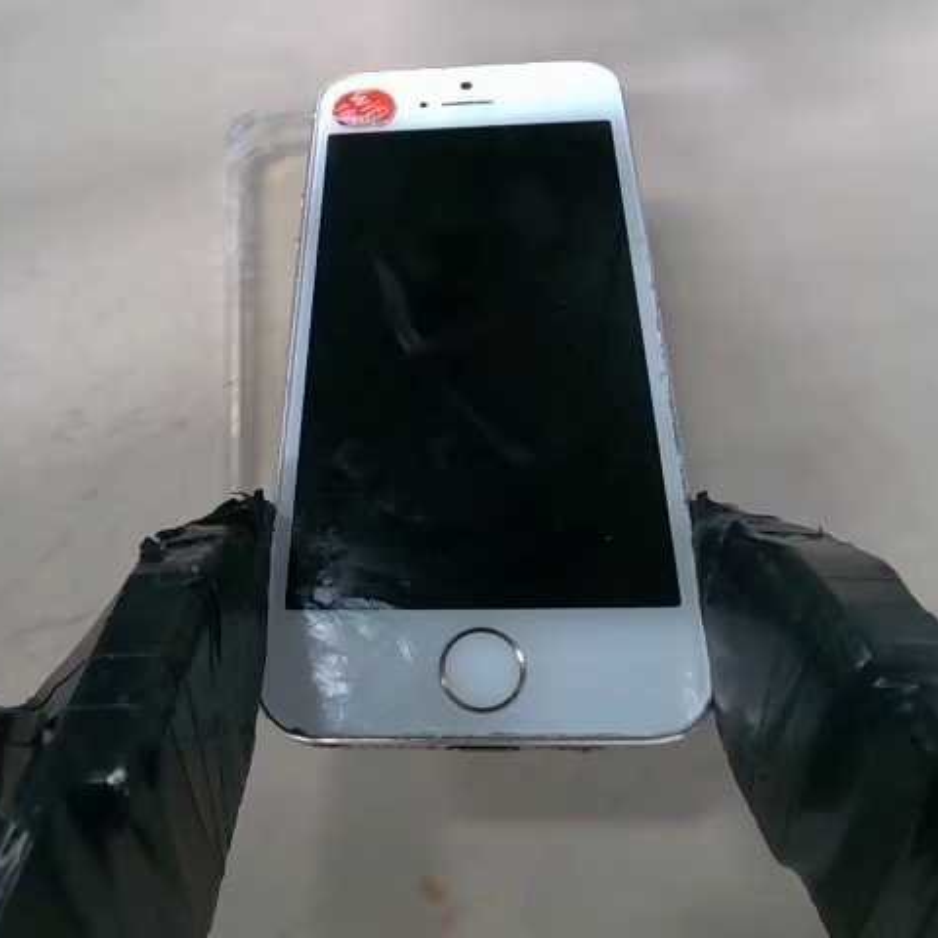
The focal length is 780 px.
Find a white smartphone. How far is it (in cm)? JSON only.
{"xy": [485, 585], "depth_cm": 9.9}
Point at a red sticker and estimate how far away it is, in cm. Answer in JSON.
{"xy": [360, 108], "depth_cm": 14.2}
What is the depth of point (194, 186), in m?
0.17
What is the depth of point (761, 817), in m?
0.08
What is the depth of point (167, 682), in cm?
6.3
